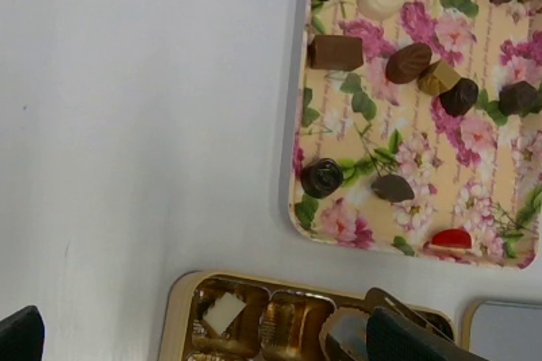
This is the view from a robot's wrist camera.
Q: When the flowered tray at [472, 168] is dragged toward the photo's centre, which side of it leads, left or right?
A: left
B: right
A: A
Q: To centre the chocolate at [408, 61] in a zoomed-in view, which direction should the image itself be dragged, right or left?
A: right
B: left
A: B
